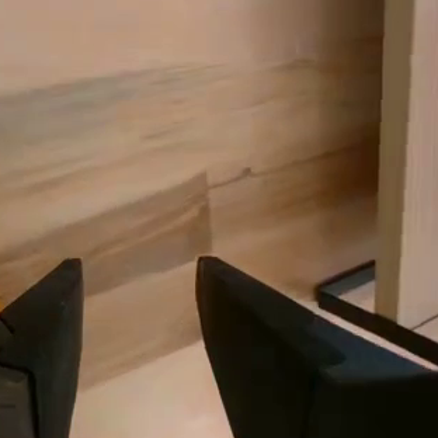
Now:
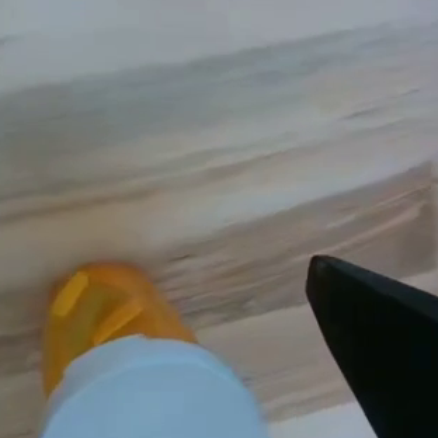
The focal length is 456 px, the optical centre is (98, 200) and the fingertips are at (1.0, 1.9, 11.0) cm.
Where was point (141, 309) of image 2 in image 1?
out of view
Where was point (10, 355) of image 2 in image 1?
out of view
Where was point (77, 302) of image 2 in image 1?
out of view
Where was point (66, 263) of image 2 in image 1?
out of view
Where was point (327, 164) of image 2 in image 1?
[127, 178]
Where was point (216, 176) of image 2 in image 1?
[36, 189]
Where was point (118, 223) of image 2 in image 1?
out of view
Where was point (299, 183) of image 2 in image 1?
[105, 193]
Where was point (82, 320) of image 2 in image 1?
out of view
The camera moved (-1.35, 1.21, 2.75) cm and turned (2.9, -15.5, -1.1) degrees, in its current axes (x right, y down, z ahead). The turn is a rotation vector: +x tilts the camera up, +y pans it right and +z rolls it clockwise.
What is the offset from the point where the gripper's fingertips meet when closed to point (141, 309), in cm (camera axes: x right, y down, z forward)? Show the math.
Match in image 1: out of view, so can't triangulate
Depth by eye: about 10.8 cm
Right of the camera = (x - centre x) * depth / focal length = (141 - 98) * 10.8 / 456 = 1.0 cm
Down from the camera = (y - centre y) * depth / focal length = (309 - 200) * 10.8 / 456 = 2.6 cm
Offset = (right, down, depth) - fingertips = (1.0, 2.6, 10.8) - (1.0, 1.9, 11.0) = (0.0, 0.7, -0.2) cm
Between the fingers? yes
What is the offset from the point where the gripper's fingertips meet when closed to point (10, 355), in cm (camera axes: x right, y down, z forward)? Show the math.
Match in image 1: out of view, so can't triangulate
Depth by eye: about 14.5 cm
Right of the camera = (x - centre x) * depth / focal length = (10 - 98) * 14.5 / 456 = -2.8 cm
Down from the camera = (y - centre y) * depth / focal length = (355 - 200) * 14.5 / 456 = 4.9 cm
Offset = (right, down, depth) - fingertips = (-2.8, 4.9, 14.5) - (1.0, 1.9, 11.0) = (-3.8, 3.0, 3.5) cm
Between the fingers? no
